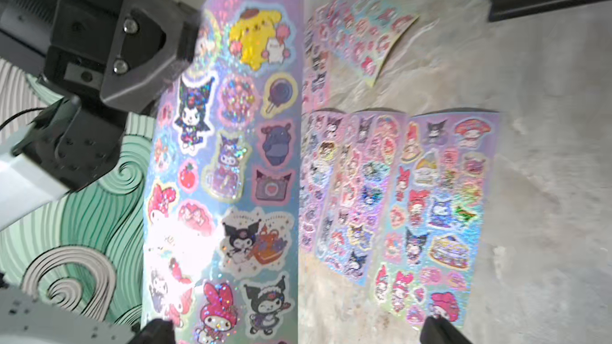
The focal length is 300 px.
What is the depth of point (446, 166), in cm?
25.3
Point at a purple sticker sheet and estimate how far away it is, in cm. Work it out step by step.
Location: (423, 271)
Edge pixels: (389, 208), (481, 225)
Size in pixels = sqrt((481 - 389)**2 + (225 - 208)**2) = 94 px
Physical size ~ 7.8 cm
Distance = focal length * physical size / size in pixels = 300 * 7.8 / 94 = 24.9 cm
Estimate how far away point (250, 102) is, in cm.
13.3
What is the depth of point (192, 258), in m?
0.142
